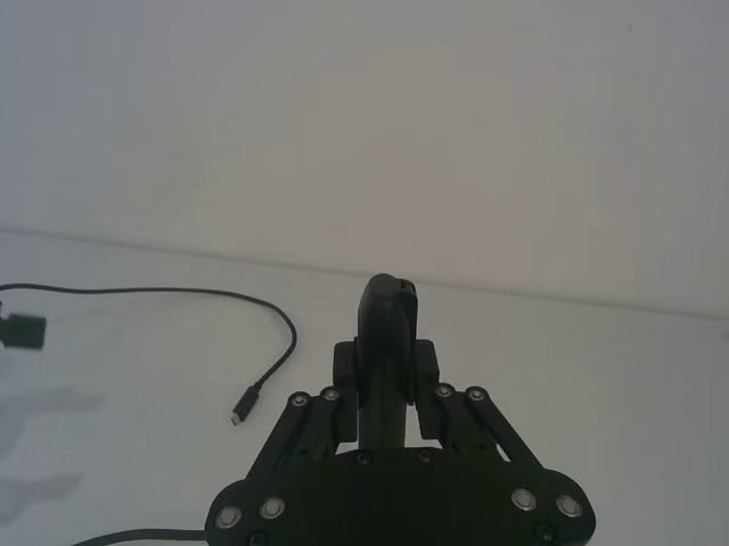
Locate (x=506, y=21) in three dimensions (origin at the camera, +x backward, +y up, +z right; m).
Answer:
(-0.433, 0.246, 0.136)

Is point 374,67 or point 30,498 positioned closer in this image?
point 30,498

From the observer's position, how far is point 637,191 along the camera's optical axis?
47.5cm

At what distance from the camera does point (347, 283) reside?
0.540 metres

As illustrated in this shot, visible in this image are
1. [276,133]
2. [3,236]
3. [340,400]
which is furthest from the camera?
[3,236]

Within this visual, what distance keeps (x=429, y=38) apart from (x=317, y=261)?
0.298 metres

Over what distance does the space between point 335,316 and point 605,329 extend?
0.278m

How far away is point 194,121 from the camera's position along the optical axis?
549mm

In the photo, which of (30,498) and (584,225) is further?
(584,225)

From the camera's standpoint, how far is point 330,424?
139 mm

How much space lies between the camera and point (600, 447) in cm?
30.9

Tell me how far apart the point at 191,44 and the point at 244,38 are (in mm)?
66

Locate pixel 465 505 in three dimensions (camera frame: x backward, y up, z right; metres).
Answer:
(-0.099, -0.052, 0.022)

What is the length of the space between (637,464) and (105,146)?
0.677m

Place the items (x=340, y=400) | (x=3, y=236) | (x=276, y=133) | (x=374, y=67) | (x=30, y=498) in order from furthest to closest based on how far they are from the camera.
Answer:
(x=3, y=236) → (x=276, y=133) → (x=374, y=67) → (x=30, y=498) → (x=340, y=400)

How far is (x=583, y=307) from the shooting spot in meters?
0.504

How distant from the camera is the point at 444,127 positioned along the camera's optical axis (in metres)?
0.488

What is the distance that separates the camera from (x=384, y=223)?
555 mm

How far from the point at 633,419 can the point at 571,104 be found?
307 millimetres

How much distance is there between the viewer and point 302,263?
1.936 ft

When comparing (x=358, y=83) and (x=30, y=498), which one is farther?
(x=358, y=83)

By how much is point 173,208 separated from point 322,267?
22.7 cm

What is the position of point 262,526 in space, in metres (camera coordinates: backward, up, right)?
(-0.094, -0.053, -0.022)
